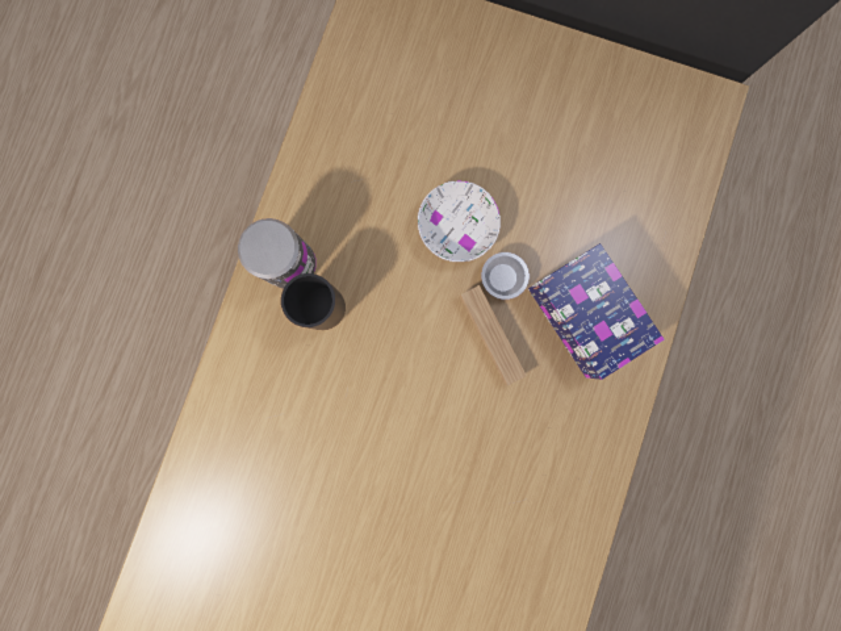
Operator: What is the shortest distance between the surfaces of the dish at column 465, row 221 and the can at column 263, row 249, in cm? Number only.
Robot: 15.0
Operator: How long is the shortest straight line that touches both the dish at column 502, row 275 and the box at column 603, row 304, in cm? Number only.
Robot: 0.6
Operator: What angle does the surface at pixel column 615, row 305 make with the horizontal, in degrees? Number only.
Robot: 0
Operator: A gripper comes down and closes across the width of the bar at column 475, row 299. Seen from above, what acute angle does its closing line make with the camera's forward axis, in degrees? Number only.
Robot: 63
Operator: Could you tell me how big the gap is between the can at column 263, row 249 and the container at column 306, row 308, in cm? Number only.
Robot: 0.7
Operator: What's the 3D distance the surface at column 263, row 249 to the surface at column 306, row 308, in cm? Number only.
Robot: 12.7
